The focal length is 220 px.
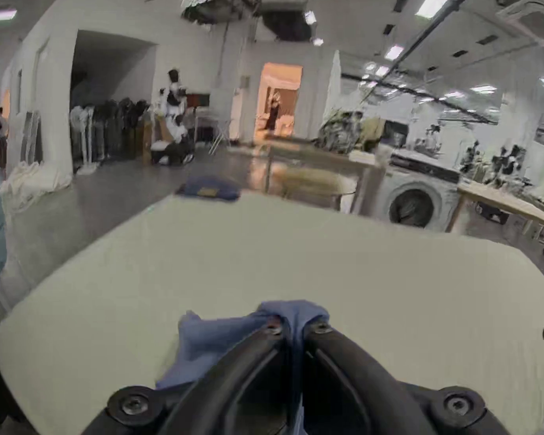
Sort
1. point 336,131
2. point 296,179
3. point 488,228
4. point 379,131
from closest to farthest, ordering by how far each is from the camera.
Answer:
point 336,131 → point 296,179 → point 488,228 → point 379,131

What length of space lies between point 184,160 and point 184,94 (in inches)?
43.55

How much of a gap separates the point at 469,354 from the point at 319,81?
6.526m

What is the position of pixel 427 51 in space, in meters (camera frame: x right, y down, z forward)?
(5.578, -6.245, 5.411)

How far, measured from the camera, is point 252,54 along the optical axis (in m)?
5.411

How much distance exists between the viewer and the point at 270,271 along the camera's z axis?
1.953ft

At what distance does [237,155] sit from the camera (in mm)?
4578

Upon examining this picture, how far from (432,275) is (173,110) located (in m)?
3.873

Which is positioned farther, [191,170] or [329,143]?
[191,170]

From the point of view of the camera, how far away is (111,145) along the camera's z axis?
3718mm

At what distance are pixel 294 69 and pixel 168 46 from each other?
3.494m

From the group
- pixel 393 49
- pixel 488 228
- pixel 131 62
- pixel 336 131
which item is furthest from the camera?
pixel 393 49

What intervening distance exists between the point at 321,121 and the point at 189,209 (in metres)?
5.881

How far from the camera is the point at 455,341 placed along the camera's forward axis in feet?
1.243

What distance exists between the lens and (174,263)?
566 millimetres

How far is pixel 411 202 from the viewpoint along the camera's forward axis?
1418 mm

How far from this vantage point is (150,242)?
62.4 cm

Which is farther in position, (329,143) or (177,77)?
(177,77)

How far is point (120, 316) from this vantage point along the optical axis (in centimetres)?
38.8

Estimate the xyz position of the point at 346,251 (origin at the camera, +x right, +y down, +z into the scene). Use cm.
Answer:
(25.2, 11.8, 72.6)

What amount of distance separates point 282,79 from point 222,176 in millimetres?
4412

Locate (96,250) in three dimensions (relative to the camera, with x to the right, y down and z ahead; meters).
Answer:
(-0.533, 0.099, 0.545)

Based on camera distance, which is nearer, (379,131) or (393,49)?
(393,49)
